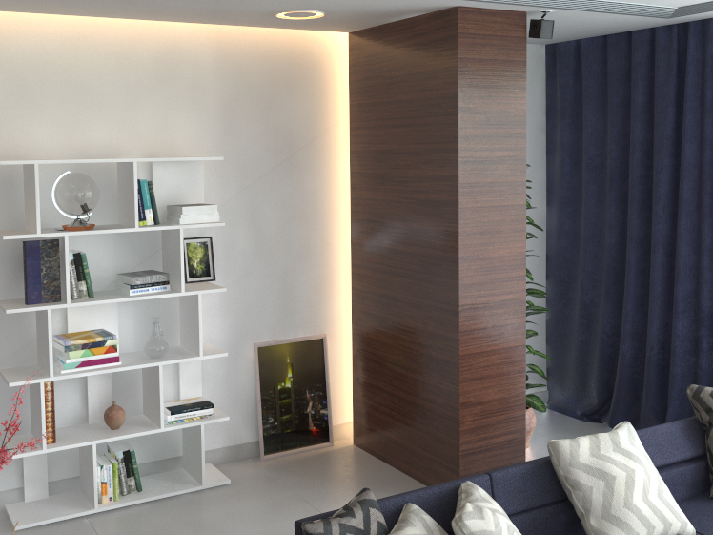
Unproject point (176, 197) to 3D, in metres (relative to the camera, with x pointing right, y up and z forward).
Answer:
(-1.01, 0.39, 4.66)

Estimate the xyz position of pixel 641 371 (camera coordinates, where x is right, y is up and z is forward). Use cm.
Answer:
(181, -65, 554)

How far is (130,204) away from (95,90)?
657 millimetres

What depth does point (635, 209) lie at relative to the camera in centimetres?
535

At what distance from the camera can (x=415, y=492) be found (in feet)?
10.2

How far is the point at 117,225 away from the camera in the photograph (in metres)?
4.43

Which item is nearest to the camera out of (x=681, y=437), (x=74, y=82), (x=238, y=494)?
(x=681, y=437)

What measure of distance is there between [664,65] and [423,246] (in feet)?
6.27

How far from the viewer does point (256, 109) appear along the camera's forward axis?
489 centimetres

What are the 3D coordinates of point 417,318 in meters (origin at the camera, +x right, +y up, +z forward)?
(0.33, -0.27, 4.67)

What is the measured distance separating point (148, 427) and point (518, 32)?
285 cm

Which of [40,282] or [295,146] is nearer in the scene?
[40,282]

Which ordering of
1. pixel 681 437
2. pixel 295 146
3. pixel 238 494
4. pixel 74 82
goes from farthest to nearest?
pixel 295 146 → pixel 238 494 → pixel 74 82 → pixel 681 437

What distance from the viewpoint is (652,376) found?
537 centimetres

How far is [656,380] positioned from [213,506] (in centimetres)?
280

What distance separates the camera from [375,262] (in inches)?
196

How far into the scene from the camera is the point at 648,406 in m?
5.41

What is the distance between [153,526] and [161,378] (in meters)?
0.73

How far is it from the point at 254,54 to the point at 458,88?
133 centimetres

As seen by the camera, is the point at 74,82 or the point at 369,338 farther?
the point at 369,338

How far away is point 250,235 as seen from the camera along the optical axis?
4.96m

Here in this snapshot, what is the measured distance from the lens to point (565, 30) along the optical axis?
204 inches

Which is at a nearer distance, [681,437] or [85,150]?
[681,437]
